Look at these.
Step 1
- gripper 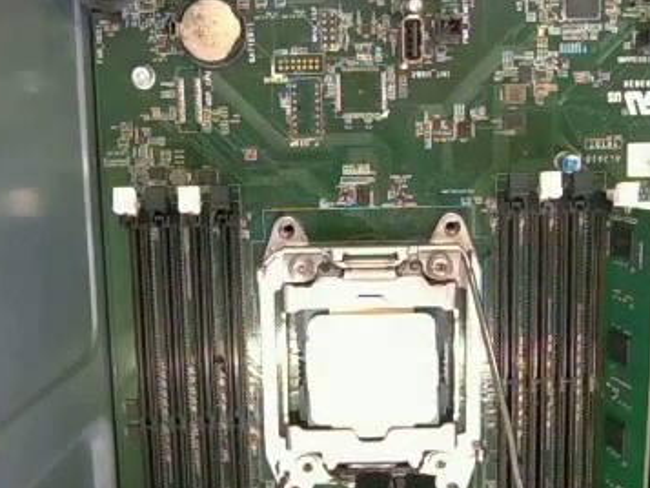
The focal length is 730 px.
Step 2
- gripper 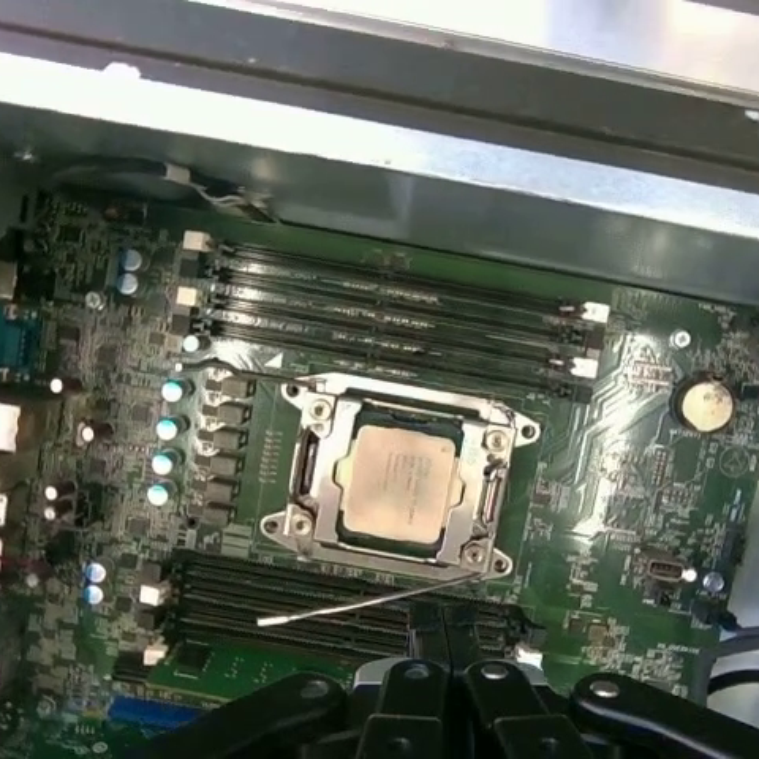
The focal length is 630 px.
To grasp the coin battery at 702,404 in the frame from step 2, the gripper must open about 25mm.
